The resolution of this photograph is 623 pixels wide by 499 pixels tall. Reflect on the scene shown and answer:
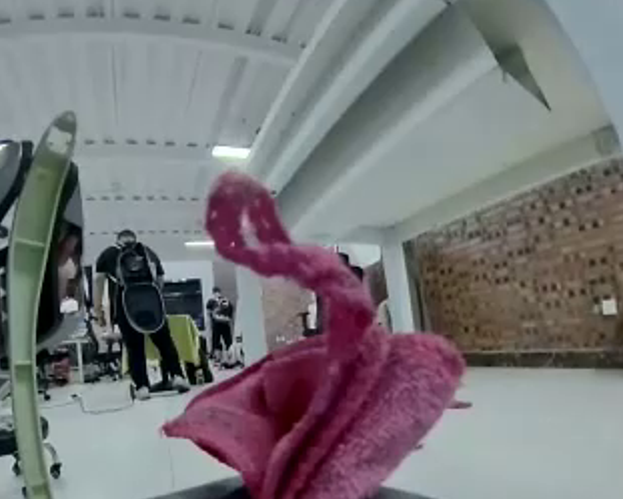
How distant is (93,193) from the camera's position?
408.4 centimetres

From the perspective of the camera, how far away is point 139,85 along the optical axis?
102.78 inches

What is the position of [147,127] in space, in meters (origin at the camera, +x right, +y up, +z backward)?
(-1.814, 1.463, -3.179)

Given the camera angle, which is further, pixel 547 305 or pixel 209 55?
pixel 209 55

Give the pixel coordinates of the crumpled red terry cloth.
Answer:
(311, 415)

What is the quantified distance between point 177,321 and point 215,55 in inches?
98.01

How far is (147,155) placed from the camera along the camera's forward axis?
3.437 m

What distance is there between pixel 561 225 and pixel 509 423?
1.565 meters

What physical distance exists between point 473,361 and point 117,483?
8.452 ft

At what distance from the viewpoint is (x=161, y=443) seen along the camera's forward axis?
1045 millimetres

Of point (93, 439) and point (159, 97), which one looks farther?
point (159, 97)

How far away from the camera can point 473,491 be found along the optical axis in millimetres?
510

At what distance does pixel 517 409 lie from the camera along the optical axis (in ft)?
3.389

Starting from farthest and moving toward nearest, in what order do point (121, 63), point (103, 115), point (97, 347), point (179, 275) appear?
point (179, 275) → point (97, 347) → point (103, 115) → point (121, 63)

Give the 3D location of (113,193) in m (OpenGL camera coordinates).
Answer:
(-3.038, 1.001, -4.248)

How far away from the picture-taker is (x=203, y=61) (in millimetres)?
2559

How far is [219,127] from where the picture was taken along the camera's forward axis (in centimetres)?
348.1

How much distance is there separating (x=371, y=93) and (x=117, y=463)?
4.338ft
